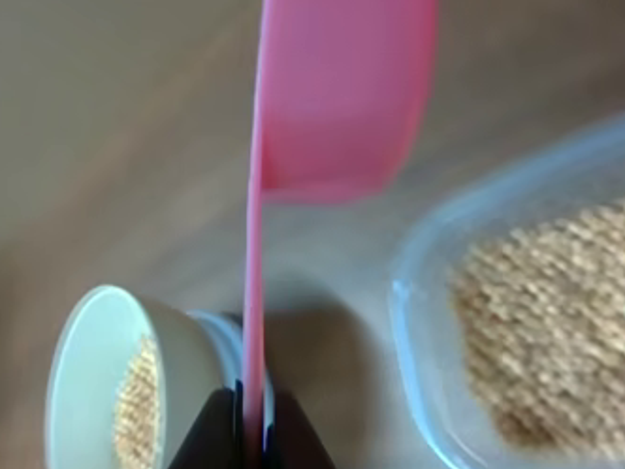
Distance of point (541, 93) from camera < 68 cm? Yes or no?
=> Yes
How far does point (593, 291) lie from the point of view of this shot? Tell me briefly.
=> In this image, the depth of point (593, 291) is roughly 25.5 cm.
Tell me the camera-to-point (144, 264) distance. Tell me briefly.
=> The estimated depth of point (144, 264) from the camera is 59.1 cm.
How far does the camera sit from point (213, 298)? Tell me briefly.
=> The distance from the camera to point (213, 298) is 50.0 cm.
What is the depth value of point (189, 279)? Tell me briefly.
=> The range from the camera to point (189, 279) is 53.0 cm.
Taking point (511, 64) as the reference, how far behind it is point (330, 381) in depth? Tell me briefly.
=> The additional distance from the camera to point (330, 381), beyond point (511, 64), is 6.1 cm.
